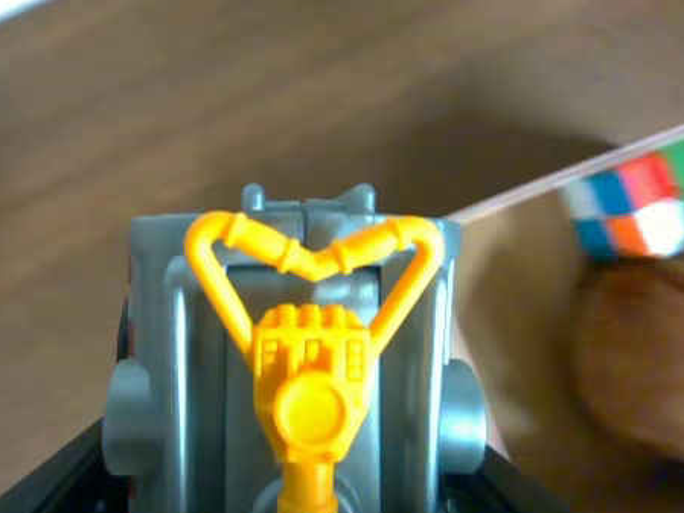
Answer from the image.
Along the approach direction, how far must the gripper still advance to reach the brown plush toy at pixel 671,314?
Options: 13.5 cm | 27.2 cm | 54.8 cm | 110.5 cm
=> 13.5 cm
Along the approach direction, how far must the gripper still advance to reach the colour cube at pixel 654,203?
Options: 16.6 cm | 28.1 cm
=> 16.6 cm
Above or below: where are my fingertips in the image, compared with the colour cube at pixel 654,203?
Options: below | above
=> below
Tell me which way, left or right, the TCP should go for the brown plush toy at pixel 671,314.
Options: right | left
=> right
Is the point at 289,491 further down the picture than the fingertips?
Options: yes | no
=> yes
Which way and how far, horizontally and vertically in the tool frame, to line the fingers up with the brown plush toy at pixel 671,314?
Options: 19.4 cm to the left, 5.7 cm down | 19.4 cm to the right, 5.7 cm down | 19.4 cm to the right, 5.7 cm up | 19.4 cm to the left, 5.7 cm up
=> 19.4 cm to the right, 5.7 cm down
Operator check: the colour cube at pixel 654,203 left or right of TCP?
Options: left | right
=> right
